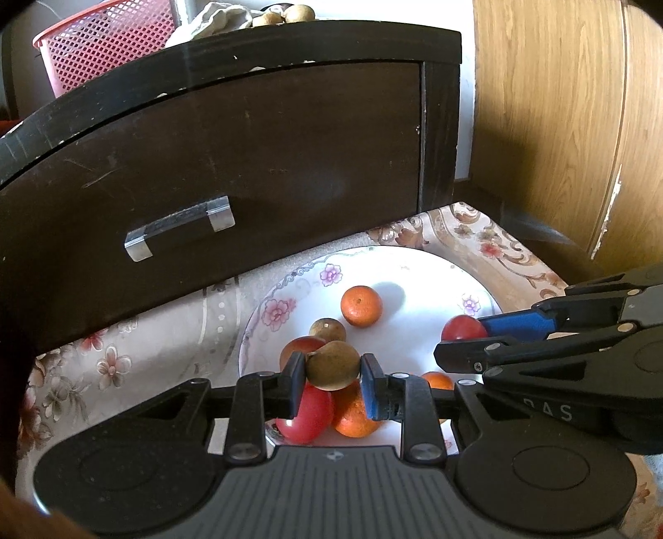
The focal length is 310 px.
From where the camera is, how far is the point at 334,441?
16.8cm

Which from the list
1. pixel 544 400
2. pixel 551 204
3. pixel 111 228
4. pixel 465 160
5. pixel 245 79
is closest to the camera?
pixel 544 400

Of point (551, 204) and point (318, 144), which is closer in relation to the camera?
point (318, 144)

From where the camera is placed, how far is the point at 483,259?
28.1 centimetres

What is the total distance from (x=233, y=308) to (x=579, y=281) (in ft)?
2.438

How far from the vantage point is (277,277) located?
271 mm

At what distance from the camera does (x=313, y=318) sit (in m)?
0.242

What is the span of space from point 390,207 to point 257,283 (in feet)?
0.485

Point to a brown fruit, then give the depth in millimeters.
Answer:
(332, 366), 142 millimeters

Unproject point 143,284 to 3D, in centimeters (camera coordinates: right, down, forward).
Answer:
(-17.0, -0.2, 23.7)

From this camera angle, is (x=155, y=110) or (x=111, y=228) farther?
(x=111, y=228)

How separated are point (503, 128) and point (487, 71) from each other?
6.38 inches

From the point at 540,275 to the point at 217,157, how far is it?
1.016ft

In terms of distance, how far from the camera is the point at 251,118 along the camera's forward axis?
197 mm

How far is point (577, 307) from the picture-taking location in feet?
0.401

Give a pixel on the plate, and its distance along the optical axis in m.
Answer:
(423, 270), 0.243 m

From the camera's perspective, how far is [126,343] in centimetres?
23.6

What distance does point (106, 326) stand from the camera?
0.243m

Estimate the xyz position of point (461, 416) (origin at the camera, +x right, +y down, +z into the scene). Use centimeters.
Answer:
(3.9, 3.9, 8.2)
